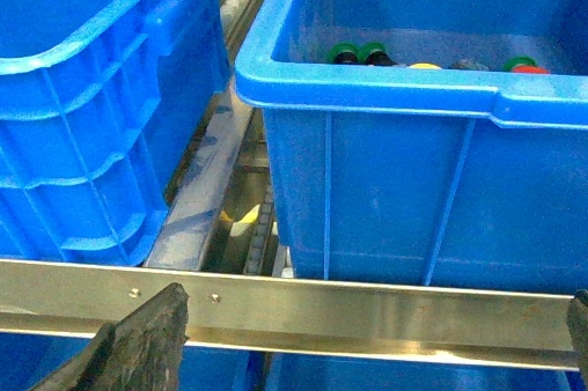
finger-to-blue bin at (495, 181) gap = 15.6 centimetres
